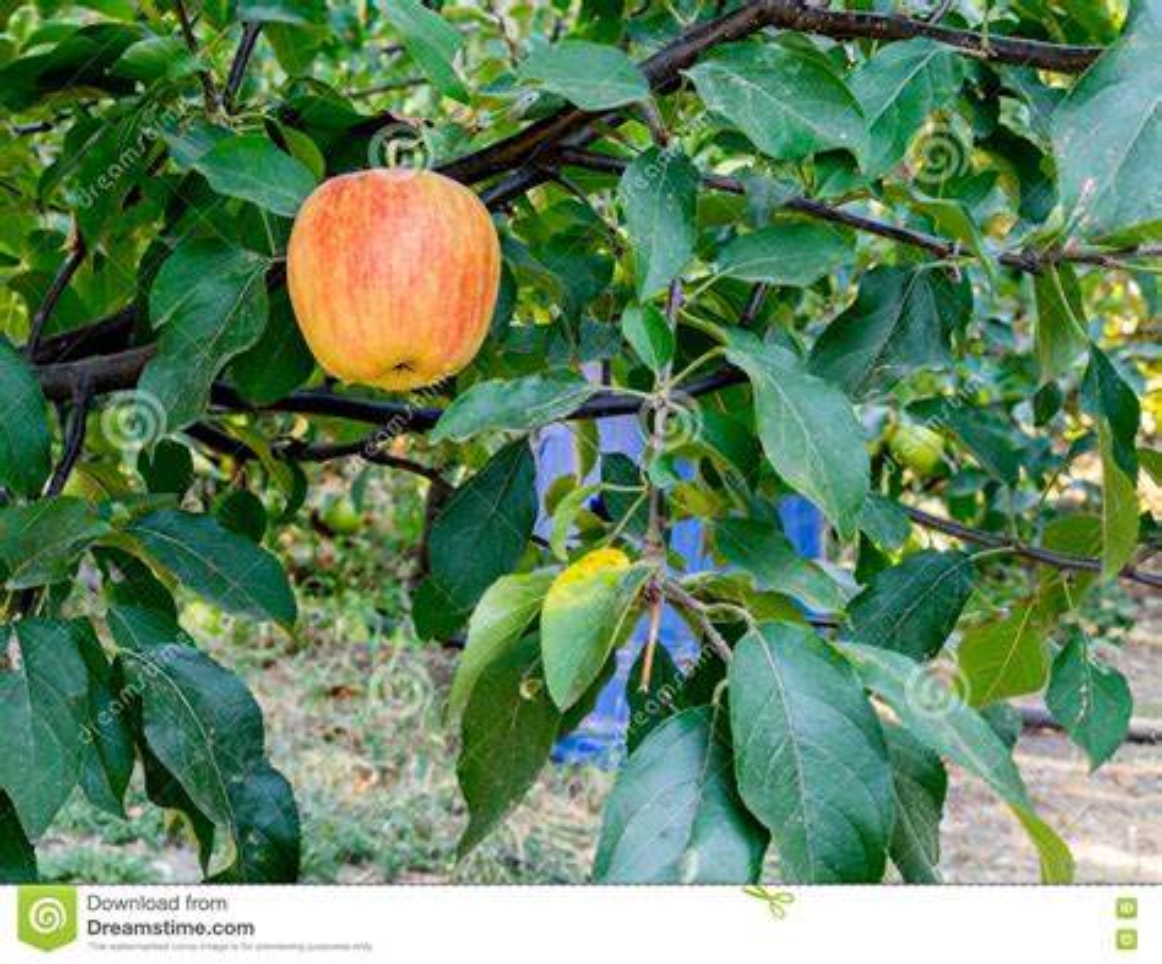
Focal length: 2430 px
The camera's distance to the red and yellow apple comes out to 818 millimetres.
Tip to tip, the green leaf at 214,749 measures about 106 millimetres.
Comparing the green leaf at 214,749 with the thin twig at 55,295, the nearer to the camera is the green leaf.
For the thin twig at 55,295, the width is 5 millimetres.
Measured across, the red and yellow apple comes to 73 millimetres.
